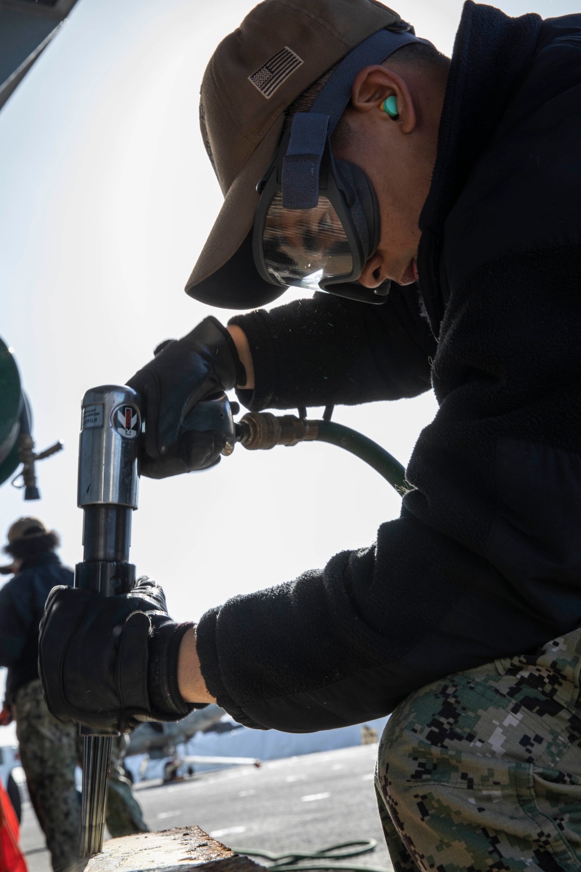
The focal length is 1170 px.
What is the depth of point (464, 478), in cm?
80.9
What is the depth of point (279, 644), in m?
0.84
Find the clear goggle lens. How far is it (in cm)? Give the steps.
Position in the image: (305, 244)
Endpoints: (266, 220), (351, 272)
Span in pixels = sqrt((351 - 266)^2 + (272 - 220)^2) = 100 px
Real span: about 8.7 cm
Distance from the camera = focal length * real span / span in pixels = 1170 * 8.7 / 100 = 101.8 cm
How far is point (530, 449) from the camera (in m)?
0.80
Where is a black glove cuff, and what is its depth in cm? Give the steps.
Position in the image: (167, 671)
Endpoints: (167, 717), (168, 619)
Span in pixels = sqrt((168 - 167)^2 + (717 - 619)^2) = 98 px
Real span: about 7.5 cm
Distance from the camera = focal length * real span / span in pixels = 1170 * 7.5 / 98 = 89.5 cm
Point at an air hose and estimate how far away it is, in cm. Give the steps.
Position in the image: (318, 431)
Endpoints: (240, 420), (403, 467)
Span in pixels = sqrt((403 - 240)^2 + (467 - 420)^2) = 170 px
Real span: about 17.8 cm
Distance from the camera = focal length * real span / span in pixels = 1170 * 17.8 / 170 = 122.5 cm
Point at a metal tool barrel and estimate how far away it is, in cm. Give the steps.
Position in the image: (106, 552)
Endpoints: (89, 856), (113, 385)
Span in pixels = sqrt((113 - 89)^2 + (856 - 385)^2) = 472 px
Real span: about 42.8 cm
Distance from the camera = focal length * real span / span in pixels = 1170 * 42.8 / 472 = 106.1 cm
